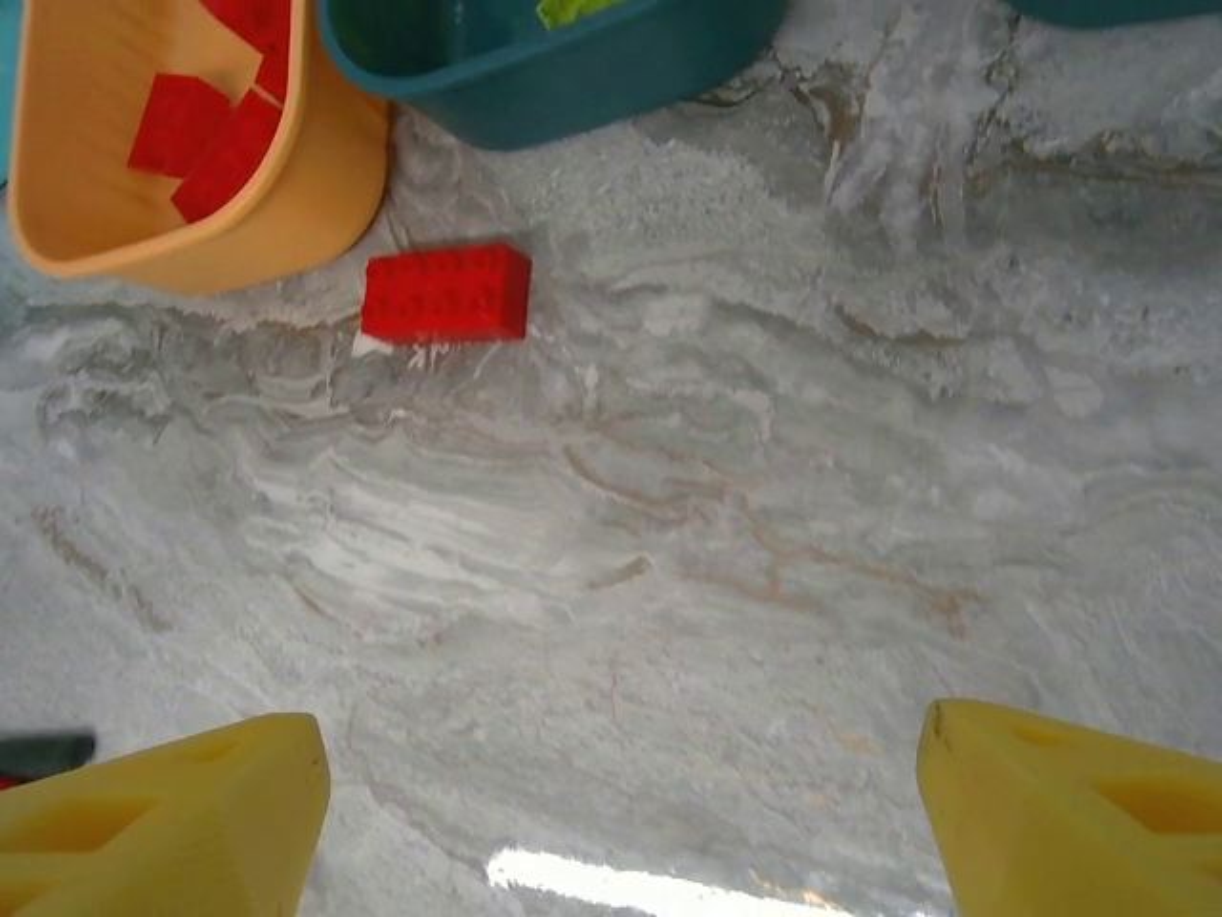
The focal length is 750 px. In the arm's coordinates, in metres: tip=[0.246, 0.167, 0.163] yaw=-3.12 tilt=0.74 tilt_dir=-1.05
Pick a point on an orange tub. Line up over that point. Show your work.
Orange tub: pixel (86, 214)
Going straight down, the gripper lands at: (818, 658)
Gap right in the picture ≈ -0.293 m
Gap up in the picture ≈ 0.190 m
Picture right, in the arm's axes = (cos(yaw), sin(yaw)) = (cos(-3.12), sin(-3.12)) = (-1.000, -0.022)
Picture up, in the arm's axes = (-sin(yaw), cos(yaw)) = (0.022, -1.000)
Move = gap right × picture right + gap up × picture up = -0.293 × (-1.000, -0.022) + 0.190 × (0.022, -1.000) = (0.297, -0.184) m
Goal = tip + move = (0.246, 0.167) + (0.297, -0.184) = (0.543, -0.017) m
Length of the move = √(0.297² + (-0.184)²) = 0.349 m
Lined up before the move (within 0.02 m)? 0.349 ≥ 0.02, so no
